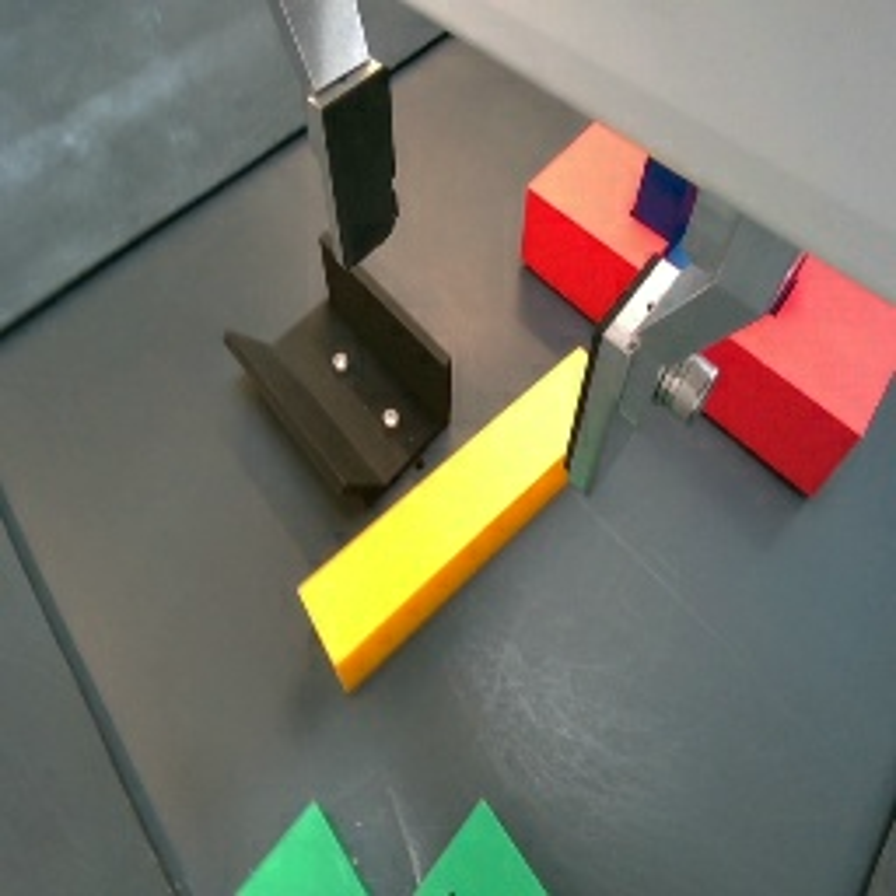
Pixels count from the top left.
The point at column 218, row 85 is 42 mm above the table.
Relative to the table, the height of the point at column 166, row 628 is 0 mm.
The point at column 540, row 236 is 30 mm above the table.
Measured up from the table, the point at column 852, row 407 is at 56 mm.
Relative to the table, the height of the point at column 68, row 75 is 74 mm.
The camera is 292 mm above the table.
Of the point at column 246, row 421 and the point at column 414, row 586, the point at column 246, row 421 is lower.
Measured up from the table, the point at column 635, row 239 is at 54 mm.
